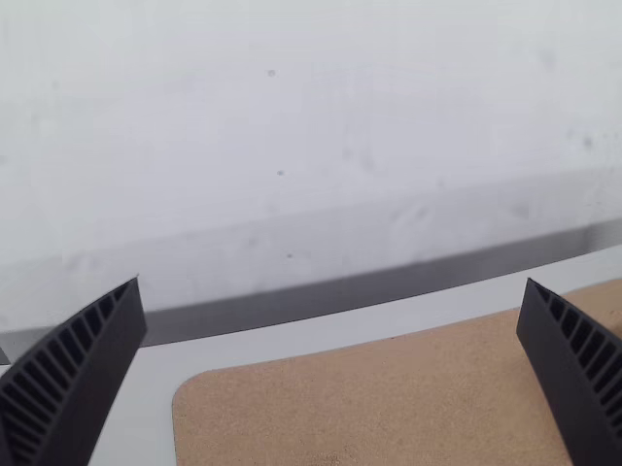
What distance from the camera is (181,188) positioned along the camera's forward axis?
2.336 feet

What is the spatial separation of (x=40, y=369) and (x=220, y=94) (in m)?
0.602

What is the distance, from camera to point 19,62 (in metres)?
0.529

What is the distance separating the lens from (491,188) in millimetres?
834

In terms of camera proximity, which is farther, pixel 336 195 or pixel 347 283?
pixel 347 283

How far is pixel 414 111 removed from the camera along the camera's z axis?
71.7cm

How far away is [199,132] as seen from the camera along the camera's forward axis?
2.186 feet

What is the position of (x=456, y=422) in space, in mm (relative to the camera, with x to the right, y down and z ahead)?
(104, 155, 429)

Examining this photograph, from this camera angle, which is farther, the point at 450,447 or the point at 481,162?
the point at 481,162

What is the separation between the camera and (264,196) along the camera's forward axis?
751 mm

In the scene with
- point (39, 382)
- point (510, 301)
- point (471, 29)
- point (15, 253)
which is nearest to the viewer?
point (39, 382)

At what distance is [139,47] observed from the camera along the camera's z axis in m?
0.572

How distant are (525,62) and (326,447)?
1.939ft

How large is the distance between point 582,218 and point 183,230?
2.351 feet

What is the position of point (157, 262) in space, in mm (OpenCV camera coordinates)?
(-269, 31, 776)

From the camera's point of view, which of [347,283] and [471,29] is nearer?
[471,29]

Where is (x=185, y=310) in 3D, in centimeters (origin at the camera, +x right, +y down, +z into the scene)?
(-24.5, 11.1, 84.3)

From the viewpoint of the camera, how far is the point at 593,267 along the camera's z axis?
588mm

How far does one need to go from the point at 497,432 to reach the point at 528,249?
1.922 feet

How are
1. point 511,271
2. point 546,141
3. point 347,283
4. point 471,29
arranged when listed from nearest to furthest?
point 471,29
point 546,141
point 347,283
point 511,271

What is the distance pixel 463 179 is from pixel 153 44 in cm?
50.0

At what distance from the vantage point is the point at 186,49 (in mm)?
592

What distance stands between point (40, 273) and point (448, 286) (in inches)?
27.83
